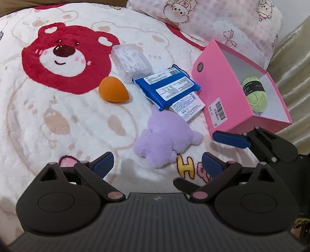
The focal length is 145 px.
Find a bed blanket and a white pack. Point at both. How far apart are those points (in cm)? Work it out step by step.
Bed blanket: pixel (58, 124), depth ≈ 17.5 cm
White pack: pixel (189, 107), depth ≈ 26.4 cm
Difference in the image plane ≈ 20.5 cm
Depth difference = 26.4 − 17.5 = 8.9 cm
Straight-line distance = √(difference in the image plane² + depth difference²) = √(20.5² + 8.9²) = 22.3 cm
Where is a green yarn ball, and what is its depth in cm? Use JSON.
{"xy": [255, 95], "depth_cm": 35.3}
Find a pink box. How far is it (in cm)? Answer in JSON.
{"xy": [221, 91], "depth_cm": 25.2}
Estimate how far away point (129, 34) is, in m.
0.332
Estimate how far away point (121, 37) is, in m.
0.317
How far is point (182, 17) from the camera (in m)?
0.402
